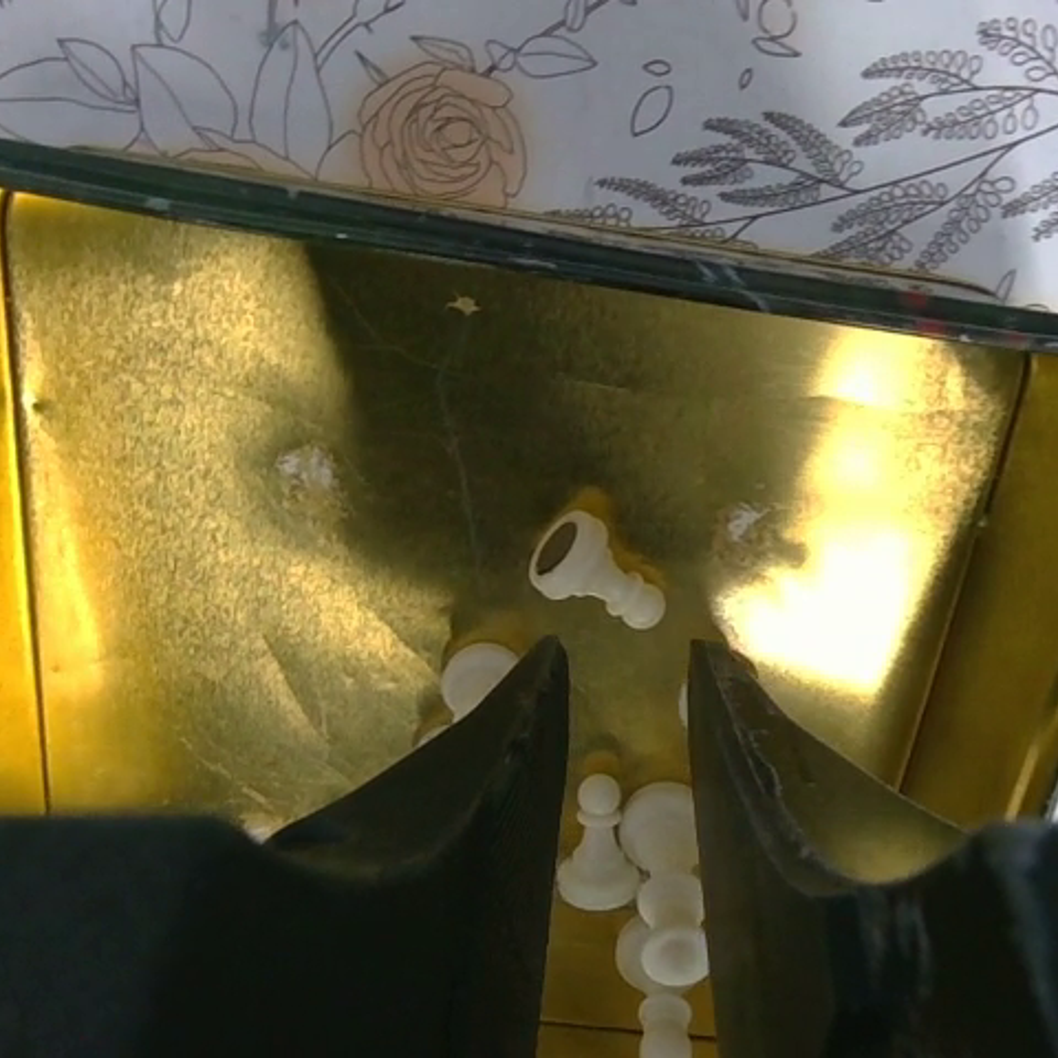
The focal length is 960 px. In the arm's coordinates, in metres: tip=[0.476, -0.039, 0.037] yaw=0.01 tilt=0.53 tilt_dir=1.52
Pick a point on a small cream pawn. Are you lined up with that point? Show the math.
Small cream pawn: at (569, 563)
Spot straight below the gripper: (627, 597)
Offset right in the picture ≈ -0.010 m
Offset up in the picture ≈ 0.008 m
Picture right, in the arm's axes = (cos(yaw), sin(yaw)) = (cos(0.01), sin(0.01)) = (1.000, 0.010)
Picture up, in the arm's axes = (-sin(yaw), cos(yaw)) = (-0.010, 1.000)
Move = offset right × picture right + offset up × picture up = -0.010 × (1.000, 0.010) + 0.008 × (-0.010, 1.000) = (-0.010, 0.008) m
Goal = tip + move = (0.476, -0.039) + (-0.010, 0.008) = (0.466, -0.031) m
Length of the move = √((-0.010)² + 0.008²) = 0.013 m
Lined up (within 0.02 m)? 0.013 < 0.02, so yes
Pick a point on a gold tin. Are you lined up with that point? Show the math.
Gold tin: at (195, 419)
Spot straight below the gripper: (627, 597)
Offset right in the picture ≈ -0.073 m
Offset up in the picture ≈ 0.033 m
Picture right, in the arm's axes = (cos(yaw), sin(yaw)) = (cos(0.01), sin(0.01)) = (1.000, 0.010)
Picture up, in the arm's axes = (-sin(yaw), cos(yaw)) = (-0.010, 1.000)
Move = offset right × picture right + offset up × picture up = -0.073 × (1.000, 0.010) + 0.033 × (-0.010, 1.000) = (-0.073, 0.032) m
Goal = tip + move = (0.476, -0.039) + (-0.073, 0.032) = (0.403, -0.007) m
Length of the move = √((-0.073)² + 0.032²) = 0.080 m
Lined up (within 0.02 m)? 0.080 ≥ 0.02, so no
